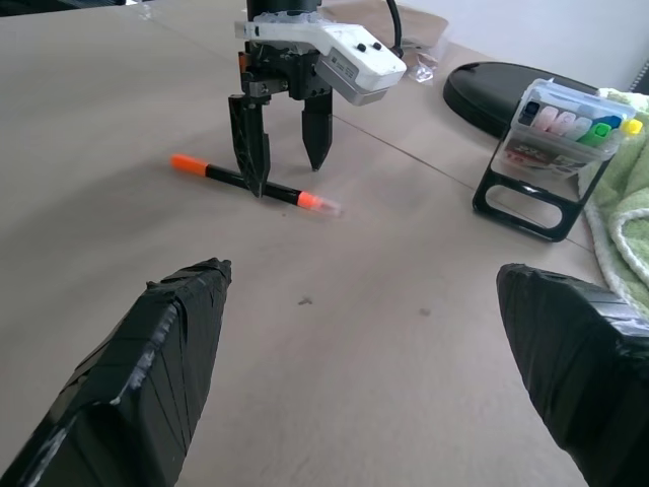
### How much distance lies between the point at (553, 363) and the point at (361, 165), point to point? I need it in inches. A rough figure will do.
12in.

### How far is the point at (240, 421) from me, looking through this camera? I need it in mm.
185mm.

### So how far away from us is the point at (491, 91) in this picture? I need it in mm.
466mm.

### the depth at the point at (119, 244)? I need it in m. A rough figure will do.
0.25m.

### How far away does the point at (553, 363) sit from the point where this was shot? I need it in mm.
75mm.

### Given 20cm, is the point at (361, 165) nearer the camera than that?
No.

